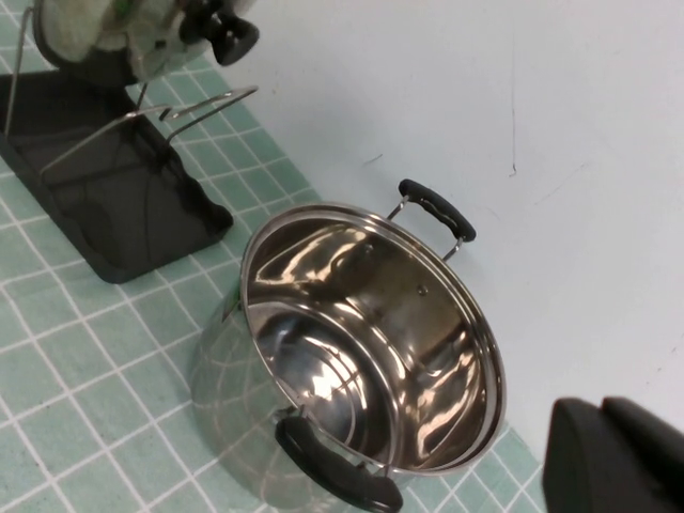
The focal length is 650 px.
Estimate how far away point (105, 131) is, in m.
0.603
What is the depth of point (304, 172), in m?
0.740
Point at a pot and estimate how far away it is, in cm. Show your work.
Position in the image: (347, 374)
Edge pixels: (192, 388), (488, 328)
Apparent span = sqrt((488 - 192)^2 + (388 - 328)^2) = 302 px
True span: about 24.3 cm
Distance from the camera = focal length * true span / apparent span = 650 * 24.3 / 302 = 52.3 cm
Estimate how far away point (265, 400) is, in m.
0.409
